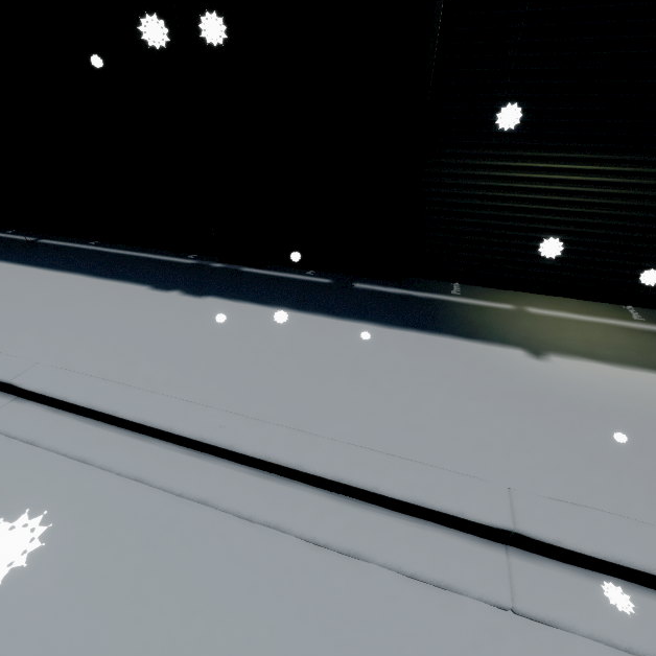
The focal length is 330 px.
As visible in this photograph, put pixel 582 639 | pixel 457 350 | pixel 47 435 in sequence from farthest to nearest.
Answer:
pixel 457 350 > pixel 47 435 > pixel 582 639

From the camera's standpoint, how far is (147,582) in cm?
232

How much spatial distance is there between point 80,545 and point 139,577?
0.56 meters

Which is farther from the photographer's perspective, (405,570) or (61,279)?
(61,279)

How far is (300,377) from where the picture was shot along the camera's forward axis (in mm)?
3728

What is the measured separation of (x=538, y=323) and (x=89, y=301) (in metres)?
6.71

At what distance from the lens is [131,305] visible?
506cm

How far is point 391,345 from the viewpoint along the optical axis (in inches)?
169

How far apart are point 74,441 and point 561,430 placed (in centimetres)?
463

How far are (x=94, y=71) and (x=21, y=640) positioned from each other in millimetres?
7407

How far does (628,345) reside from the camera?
4360 mm

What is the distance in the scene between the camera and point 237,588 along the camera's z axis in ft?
7.54

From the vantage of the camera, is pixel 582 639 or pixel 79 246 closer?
pixel 582 639

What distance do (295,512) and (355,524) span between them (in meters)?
0.49

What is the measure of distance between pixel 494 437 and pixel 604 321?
3.24m

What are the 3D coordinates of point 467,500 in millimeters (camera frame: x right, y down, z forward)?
(1056, 1311, 2534)

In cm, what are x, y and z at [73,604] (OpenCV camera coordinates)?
(-169, 184, 221)

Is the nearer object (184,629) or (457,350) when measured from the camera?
(184,629)

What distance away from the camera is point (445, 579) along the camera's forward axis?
2.30 metres

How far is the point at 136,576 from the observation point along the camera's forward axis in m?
2.36

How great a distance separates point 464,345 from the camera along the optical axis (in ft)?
14.1

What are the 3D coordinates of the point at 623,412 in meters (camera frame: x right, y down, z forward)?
(2.96, 0.85, 3.37)

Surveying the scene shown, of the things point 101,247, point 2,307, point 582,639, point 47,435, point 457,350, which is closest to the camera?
point 582,639
